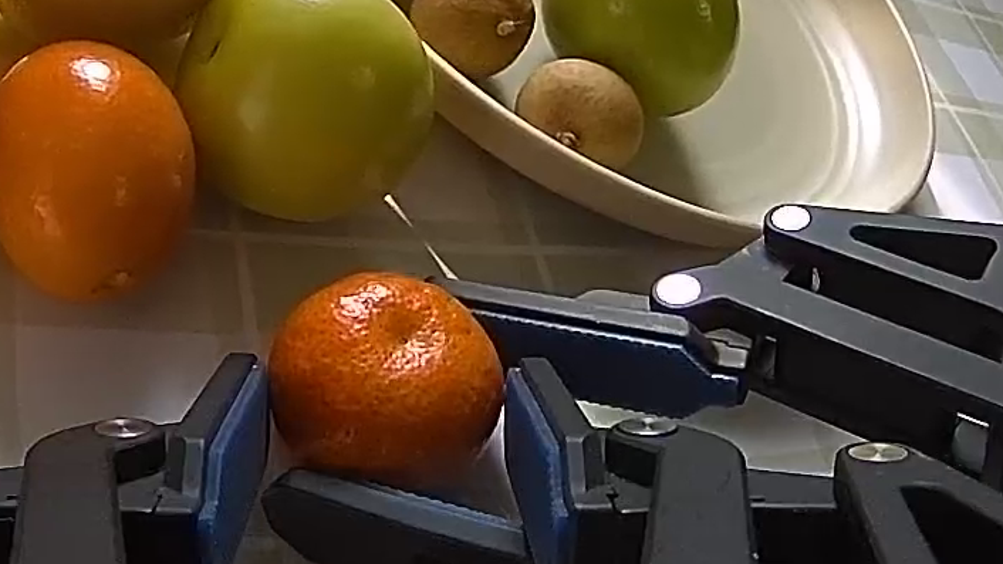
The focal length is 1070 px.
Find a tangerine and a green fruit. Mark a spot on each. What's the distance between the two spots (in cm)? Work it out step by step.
Tangerine: at (83, 148), depth ~ 15.9 cm
Green fruit: at (303, 84), depth ~ 17.7 cm
Offset in the image plane ~ 3.4 cm
Depth offset = 17.7 - 15.9 = 1.8 cm
Straight-line distance = sqrt(offset in the image plane**2 + depth offset**2) = sqrt(3.4**2 + 1.8**2) = 3.8 cm
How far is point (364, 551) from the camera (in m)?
0.145
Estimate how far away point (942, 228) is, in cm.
17.0
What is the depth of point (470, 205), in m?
0.226
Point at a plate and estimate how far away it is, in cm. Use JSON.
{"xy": [824, 102], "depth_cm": 29.7}
